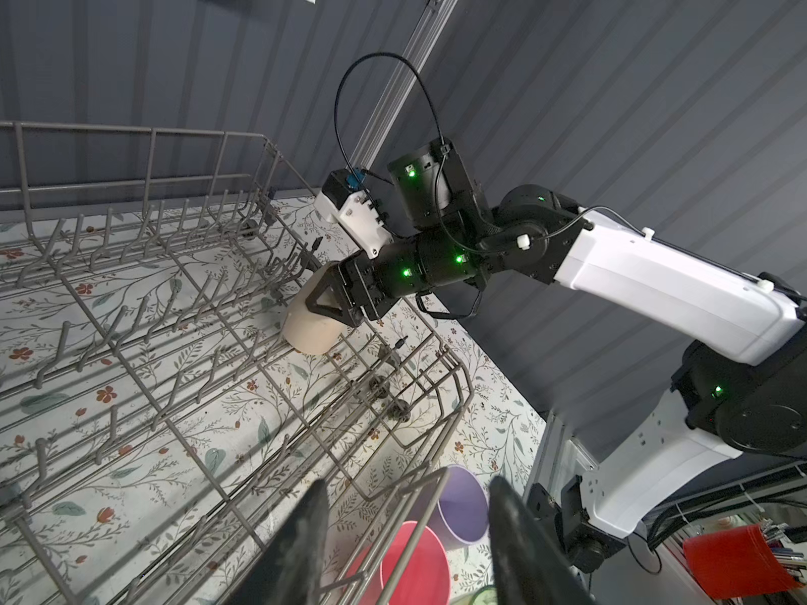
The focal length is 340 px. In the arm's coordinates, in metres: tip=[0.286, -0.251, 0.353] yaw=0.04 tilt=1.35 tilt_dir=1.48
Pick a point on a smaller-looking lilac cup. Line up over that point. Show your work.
Smaller-looking lilac cup: pixel (459, 518)
Spot straight below the gripper: below the picture
Error right in the picture ≈ 0.232 m
Error up in the picture ≈ 0.108 m
Picture right, in the arm's axes = (cos(yaw), sin(yaw)) = (cos(0.04), sin(0.04)) = (0.999, 0.040)
Picture up, in the arm's axes = (-sin(yaw), cos(yaw)) = (-0.040, 0.999)
Move = error right × picture right + error up × picture up = 0.232 × (0.999, 0.040) + 0.108 × (-0.040, 0.999) = (0.227, 0.117) m
Target = tip + move = (0.286, -0.251) + (0.227, 0.117) = (0.513, -0.134) m
Length of the move = √(0.227² + 0.117²) = 0.255 m
Lined up already (within 0.02 m)? 0.255 ≥ 0.02, so no
